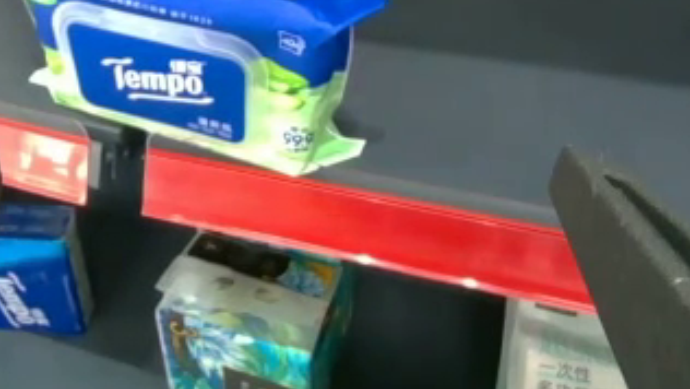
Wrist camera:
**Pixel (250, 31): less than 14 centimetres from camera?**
no

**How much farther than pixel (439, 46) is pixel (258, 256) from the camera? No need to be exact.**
15 centimetres

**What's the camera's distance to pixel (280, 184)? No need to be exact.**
40 centimetres

